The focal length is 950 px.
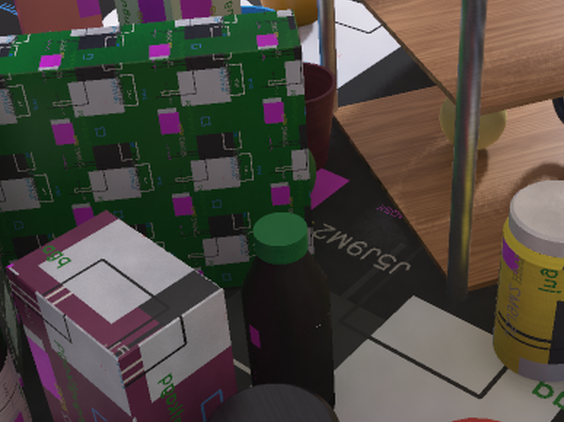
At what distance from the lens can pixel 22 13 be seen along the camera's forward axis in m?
0.875

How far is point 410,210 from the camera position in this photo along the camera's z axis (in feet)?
2.464

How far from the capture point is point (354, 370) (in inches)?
24.71

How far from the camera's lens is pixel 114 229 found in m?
0.490

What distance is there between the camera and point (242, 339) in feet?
2.156

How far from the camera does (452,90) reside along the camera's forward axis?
604 mm

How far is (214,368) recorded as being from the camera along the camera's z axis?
47.0cm
